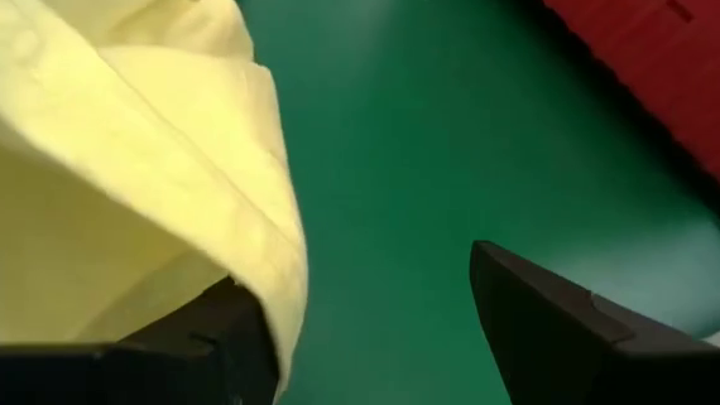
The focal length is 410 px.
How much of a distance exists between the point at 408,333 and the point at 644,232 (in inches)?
8.96

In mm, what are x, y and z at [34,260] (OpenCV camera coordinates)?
(-107, 19, 131)

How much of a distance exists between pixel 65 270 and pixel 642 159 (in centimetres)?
42.1

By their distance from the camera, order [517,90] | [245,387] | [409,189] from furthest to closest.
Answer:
[517,90] → [409,189] → [245,387]

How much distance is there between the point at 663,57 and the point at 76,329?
1.420ft

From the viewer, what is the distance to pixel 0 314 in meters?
0.124

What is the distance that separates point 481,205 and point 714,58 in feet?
0.797

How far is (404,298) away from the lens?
186 mm

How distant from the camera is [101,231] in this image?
13.9cm

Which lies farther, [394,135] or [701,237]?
[701,237]

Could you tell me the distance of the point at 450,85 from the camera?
295 mm

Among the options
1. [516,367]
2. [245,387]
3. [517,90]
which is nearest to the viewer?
[245,387]

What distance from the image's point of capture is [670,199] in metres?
0.347

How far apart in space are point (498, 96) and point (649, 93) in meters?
0.151

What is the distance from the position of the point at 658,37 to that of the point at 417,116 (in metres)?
0.236

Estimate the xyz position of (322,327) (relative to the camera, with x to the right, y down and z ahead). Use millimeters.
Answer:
(-15, 50, 163)

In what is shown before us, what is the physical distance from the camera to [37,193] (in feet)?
0.442

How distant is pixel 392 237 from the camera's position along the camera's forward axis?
0.202 m

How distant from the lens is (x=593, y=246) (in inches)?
10.51

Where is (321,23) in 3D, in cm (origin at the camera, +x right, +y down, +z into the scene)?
(-2.6, -11.9, 26.8)

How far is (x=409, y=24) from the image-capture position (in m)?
0.315

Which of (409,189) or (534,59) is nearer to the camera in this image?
(409,189)

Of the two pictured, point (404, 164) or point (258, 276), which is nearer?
point (258, 276)
